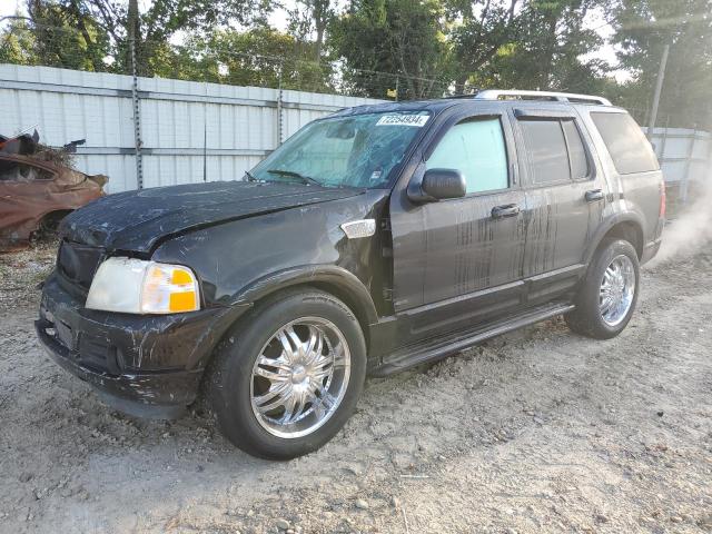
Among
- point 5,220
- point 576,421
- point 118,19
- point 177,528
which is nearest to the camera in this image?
point 177,528

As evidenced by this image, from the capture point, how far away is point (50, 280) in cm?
320

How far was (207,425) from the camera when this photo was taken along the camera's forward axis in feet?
9.04

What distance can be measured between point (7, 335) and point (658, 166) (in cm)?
583

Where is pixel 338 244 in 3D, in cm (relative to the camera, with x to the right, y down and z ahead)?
(-9, -12, 292)

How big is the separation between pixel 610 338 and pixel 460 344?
198cm

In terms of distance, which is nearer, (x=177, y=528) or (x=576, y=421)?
(x=177, y=528)

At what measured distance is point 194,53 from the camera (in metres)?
15.8

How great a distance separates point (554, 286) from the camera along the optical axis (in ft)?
13.9

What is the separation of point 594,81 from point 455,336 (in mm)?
21728

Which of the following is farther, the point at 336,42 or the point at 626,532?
the point at 336,42

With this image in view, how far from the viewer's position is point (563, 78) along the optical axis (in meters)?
21.8

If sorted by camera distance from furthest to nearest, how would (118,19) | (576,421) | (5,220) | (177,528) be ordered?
1. (118,19)
2. (5,220)
3. (576,421)
4. (177,528)

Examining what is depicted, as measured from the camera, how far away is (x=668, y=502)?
2580 mm

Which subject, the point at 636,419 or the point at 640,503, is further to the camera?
the point at 636,419

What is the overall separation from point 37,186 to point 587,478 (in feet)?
24.6

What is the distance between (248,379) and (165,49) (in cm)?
1378

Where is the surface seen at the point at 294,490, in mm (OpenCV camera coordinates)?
(-293, 1058, 2658)

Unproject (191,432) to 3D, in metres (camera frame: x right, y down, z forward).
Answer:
(-0.92, 0.93, 3.14)

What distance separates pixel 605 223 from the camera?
449 cm

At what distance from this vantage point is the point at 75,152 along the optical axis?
8523mm

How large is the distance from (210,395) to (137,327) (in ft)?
1.52

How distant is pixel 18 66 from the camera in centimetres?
802
